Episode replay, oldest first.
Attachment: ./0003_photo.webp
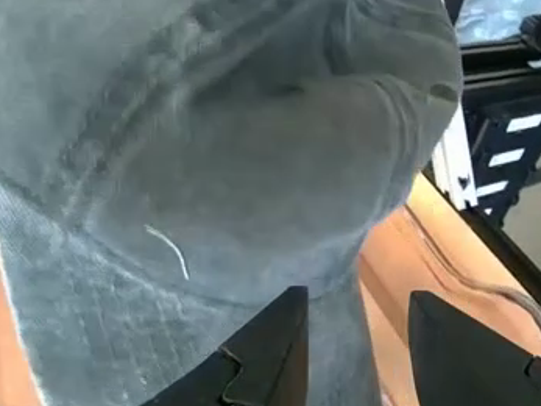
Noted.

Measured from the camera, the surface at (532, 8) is 2056 millimeters away.
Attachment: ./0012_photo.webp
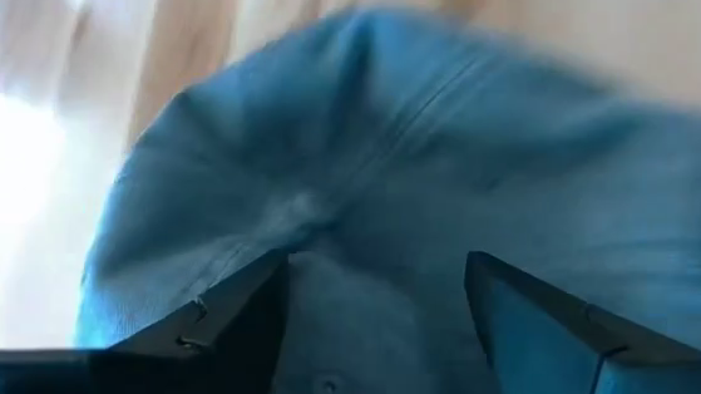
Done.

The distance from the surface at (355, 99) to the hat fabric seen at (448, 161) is 40 millimeters.
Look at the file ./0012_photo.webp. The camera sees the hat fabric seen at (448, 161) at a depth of 148 millimeters.
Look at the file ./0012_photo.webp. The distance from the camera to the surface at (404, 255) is 144 millimeters.
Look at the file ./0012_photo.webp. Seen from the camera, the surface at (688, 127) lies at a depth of 149 millimeters.
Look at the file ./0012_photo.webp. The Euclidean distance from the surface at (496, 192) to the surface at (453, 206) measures 17 millimeters.
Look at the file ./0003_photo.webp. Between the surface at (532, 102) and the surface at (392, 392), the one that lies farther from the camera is the surface at (532, 102).
